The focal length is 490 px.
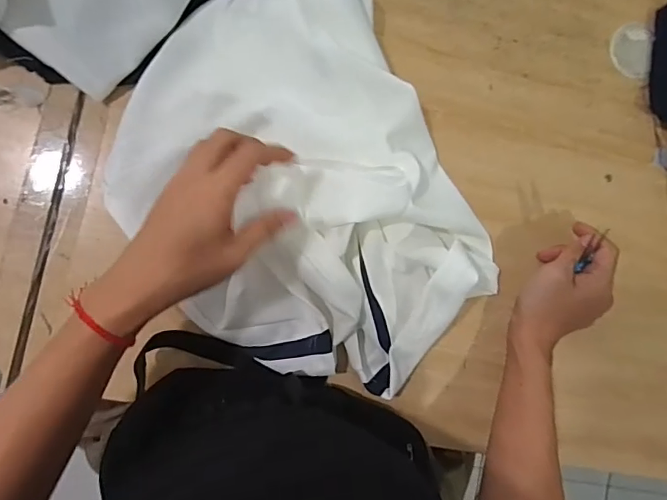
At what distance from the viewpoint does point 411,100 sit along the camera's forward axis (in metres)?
0.481

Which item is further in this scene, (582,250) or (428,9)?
(428,9)

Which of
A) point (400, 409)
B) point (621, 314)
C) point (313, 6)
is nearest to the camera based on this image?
point (313, 6)

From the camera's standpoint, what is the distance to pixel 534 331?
50.0 cm

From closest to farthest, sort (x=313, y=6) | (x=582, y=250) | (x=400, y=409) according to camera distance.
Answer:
(x=313, y=6)
(x=582, y=250)
(x=400, y=409)

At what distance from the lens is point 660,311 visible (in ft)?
1.996

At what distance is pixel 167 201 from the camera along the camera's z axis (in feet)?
1.178

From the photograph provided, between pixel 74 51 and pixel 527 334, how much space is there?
524mm

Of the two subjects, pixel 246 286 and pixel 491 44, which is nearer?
pixel 246 286

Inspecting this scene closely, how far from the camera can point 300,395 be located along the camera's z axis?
0.464 m

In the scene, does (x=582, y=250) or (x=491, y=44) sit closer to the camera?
(x=582, y=250)

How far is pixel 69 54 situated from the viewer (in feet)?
1.491

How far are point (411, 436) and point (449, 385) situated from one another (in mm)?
77

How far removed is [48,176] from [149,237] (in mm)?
220

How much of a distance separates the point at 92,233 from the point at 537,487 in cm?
48.8

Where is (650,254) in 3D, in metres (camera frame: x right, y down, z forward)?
(0.394, 0.004, 0.604)

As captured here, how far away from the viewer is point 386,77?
47.1 centimetres

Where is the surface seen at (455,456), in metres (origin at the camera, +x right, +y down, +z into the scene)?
(0.149, 0.249, 0.608)

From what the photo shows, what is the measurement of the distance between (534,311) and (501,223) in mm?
111

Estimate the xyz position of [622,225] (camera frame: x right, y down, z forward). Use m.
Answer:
(0.348, -0.030, 0.584)

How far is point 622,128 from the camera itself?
582 millimetres

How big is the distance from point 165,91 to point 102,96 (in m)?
0.073

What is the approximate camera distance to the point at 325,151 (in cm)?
49.1
